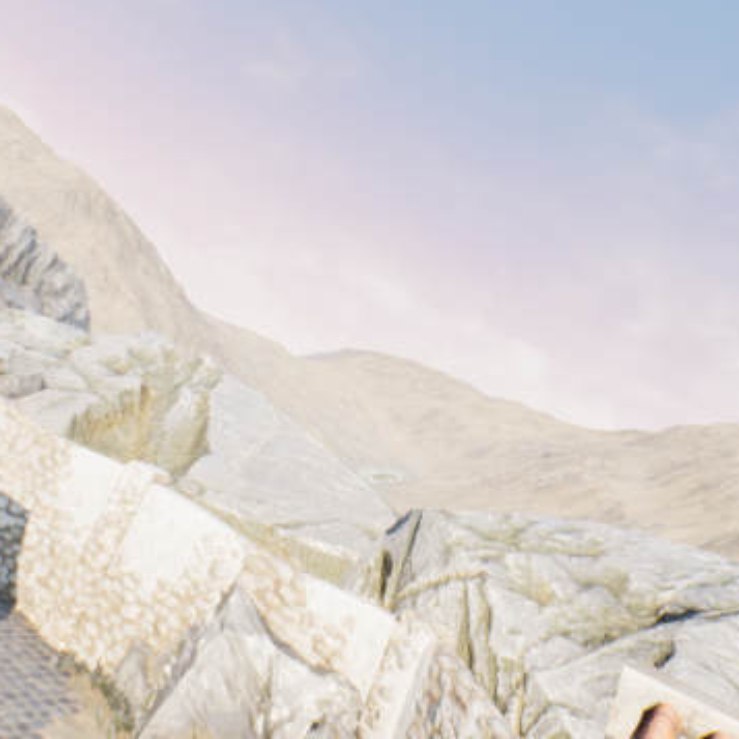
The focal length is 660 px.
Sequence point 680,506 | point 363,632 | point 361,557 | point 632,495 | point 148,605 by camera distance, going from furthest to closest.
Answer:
point 632,495 → point 680,506 → point 361,557 → point 148,605 → point 363,632

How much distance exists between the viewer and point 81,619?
42.7 feet

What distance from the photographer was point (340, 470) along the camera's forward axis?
18.6 m

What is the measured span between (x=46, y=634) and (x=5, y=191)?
8002cm

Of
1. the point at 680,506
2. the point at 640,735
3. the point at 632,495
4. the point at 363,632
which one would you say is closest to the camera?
the point at 640,735

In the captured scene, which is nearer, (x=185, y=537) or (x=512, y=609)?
(x=512, y=609)

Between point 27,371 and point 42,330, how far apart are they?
975 cm

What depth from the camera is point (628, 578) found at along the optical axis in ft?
41.8

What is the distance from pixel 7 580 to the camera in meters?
14.3

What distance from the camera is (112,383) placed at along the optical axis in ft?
76.1

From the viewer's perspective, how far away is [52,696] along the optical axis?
11236 millimetres

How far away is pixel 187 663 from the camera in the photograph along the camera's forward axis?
1105 centimetres

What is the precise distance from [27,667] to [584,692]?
8623 millimetres

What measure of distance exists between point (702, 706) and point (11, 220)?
44.5 metres

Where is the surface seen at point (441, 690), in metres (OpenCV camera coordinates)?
(0.95, 3.85, 8.74)

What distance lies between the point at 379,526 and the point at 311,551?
6.21 ft

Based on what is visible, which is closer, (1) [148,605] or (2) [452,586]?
(2) [452,586]

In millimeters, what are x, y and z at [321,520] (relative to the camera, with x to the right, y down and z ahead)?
(-988, 3298, 15871)

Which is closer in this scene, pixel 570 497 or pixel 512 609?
pixel 512 609

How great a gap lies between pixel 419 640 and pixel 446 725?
4.67 ft

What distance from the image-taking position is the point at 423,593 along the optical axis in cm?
1168

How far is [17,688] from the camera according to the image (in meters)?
11.1

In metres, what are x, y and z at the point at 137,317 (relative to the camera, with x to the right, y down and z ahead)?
(-25.78, -6.43, 77.12)
